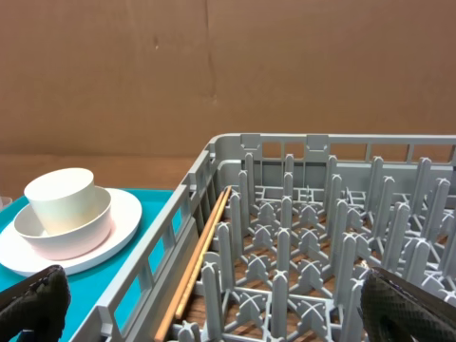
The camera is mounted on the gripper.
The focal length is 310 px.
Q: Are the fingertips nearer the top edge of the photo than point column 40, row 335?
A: Yes.
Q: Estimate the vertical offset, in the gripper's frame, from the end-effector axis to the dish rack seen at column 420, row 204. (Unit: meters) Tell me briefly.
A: The gripper should go 0.126 metres down.
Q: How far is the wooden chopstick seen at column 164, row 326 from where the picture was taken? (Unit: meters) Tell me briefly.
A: Close to 0.258 metres.
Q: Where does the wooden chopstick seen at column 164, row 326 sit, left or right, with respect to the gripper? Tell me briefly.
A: Should be left.
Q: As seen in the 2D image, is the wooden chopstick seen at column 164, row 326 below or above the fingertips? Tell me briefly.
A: The wooden chopstick seen at column 164, row 326 appears below the fingertips in the 2D image.
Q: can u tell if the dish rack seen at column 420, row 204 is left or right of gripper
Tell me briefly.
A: Looks like right.
